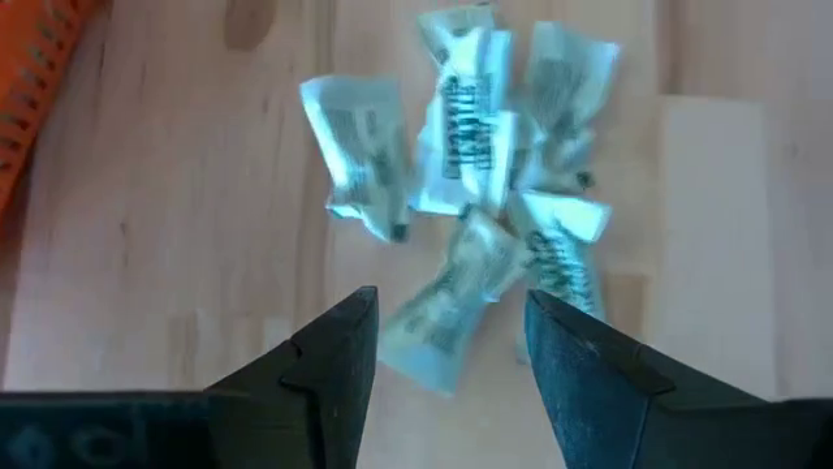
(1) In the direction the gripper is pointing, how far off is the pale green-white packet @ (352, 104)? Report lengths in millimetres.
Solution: about 54 mm
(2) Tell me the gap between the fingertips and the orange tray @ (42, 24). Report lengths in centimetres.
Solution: about 15.0 cm
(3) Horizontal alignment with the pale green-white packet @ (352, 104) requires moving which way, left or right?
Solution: left
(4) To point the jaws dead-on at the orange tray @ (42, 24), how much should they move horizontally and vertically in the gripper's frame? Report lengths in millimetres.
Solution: 124 mm left, 73 mm up
